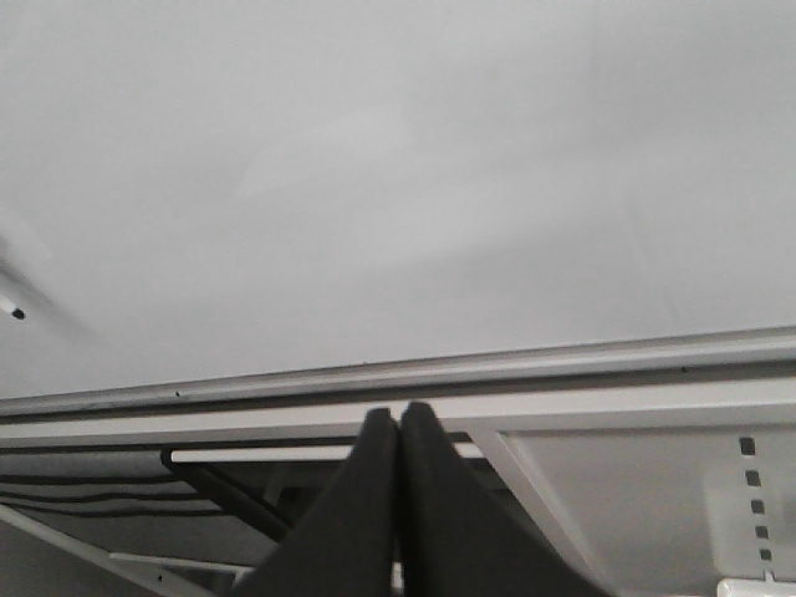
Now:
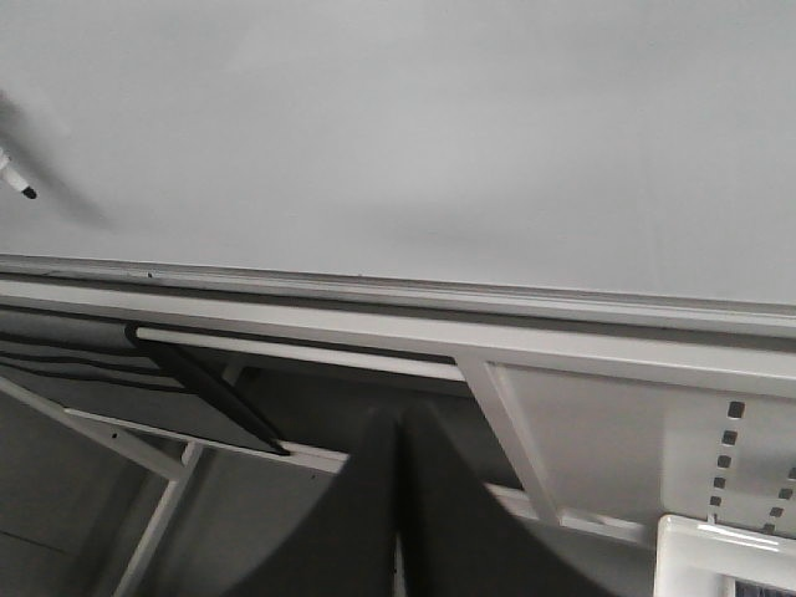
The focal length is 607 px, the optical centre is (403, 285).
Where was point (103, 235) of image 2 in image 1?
[132, 362]
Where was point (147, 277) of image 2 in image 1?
[175, 397]
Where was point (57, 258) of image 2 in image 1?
[92, 391]
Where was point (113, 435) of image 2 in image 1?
[159, 578]
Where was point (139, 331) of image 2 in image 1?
[174, 455]
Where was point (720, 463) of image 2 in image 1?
[755, 509]
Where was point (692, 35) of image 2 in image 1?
[588, 109]
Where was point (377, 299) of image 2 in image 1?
[384, 383]
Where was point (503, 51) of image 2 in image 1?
[441, 146]
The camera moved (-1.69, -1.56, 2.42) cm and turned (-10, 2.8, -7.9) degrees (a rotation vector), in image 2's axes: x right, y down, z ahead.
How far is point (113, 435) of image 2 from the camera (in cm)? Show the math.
Match in image 1: (159, 578)
Lens distortion: small
With the camera's turn undone = (159, 578) rotated by (10, -2.8, 7.9) degrees = (110, 426)
Disparity in y = 426 − 435 = -9 px, too small to triangulate
Estimated depth ≈ 107.1 cm
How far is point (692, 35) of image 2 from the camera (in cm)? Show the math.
Match in image 1: (588, 109)
Lens distortion: small
With the camera's turn undone = (588, 109) rotated by (10, -2.8, 7.9) degrees = (598, 18)
Disparity in x = 598 − 692 = -94 px
Pixels from centre = 598 − 403 = 195 px
Depth = (focal length × move right − pixels from centre × move ahead) ÷ disparity = (607 × (-1.69) − 195 × 2.42) ÷ (-94) = (-1025.83 − 471.9) ÷ (-94) = -1497.73 ÷ (-94) = 15.9 cm
